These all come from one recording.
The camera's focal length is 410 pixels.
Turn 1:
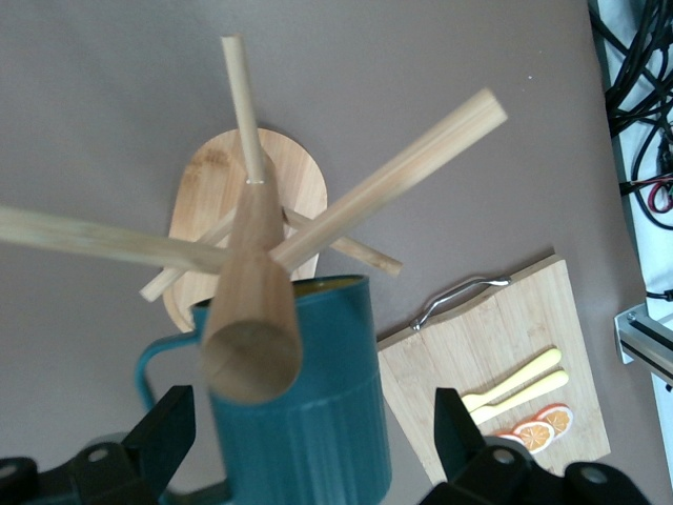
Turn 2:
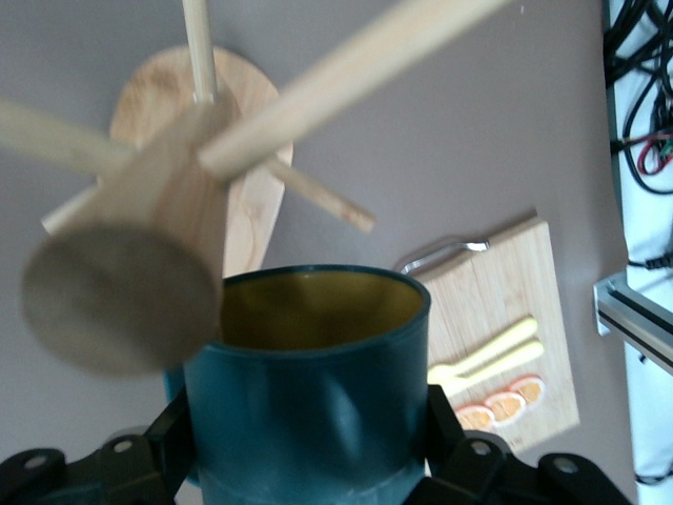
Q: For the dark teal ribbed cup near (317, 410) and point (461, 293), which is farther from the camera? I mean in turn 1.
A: point (461, 293)
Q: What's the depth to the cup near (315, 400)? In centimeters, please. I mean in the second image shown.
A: roughly 10 cm
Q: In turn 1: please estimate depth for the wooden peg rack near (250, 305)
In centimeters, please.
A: roughly 10 cm
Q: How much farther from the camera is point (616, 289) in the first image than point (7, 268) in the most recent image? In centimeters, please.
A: 15 cm
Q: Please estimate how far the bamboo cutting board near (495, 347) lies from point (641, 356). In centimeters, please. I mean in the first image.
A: roughly 17 cm
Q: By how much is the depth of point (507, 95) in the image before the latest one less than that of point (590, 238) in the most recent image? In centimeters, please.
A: 6 cm
